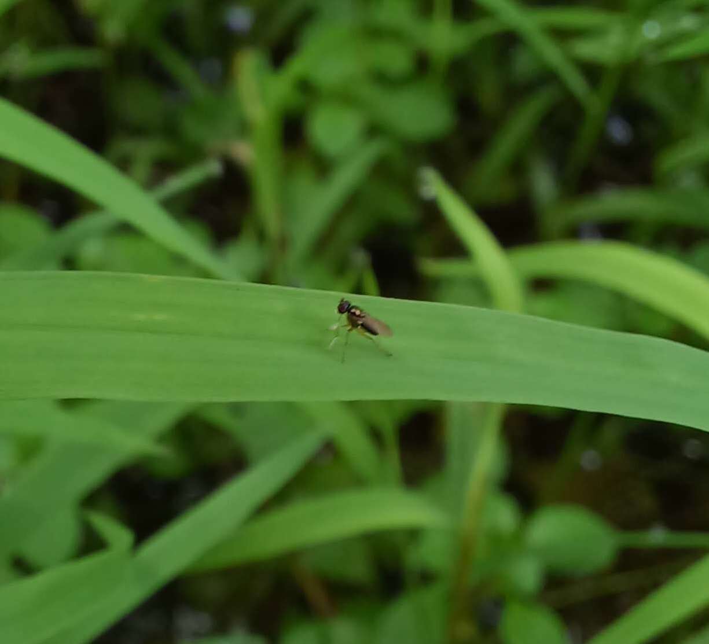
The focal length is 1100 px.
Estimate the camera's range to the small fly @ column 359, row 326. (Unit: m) around 0.118 m
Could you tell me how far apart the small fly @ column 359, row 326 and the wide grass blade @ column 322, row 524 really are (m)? around 0.051 m
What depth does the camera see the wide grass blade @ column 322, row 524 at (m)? around 0.159 m
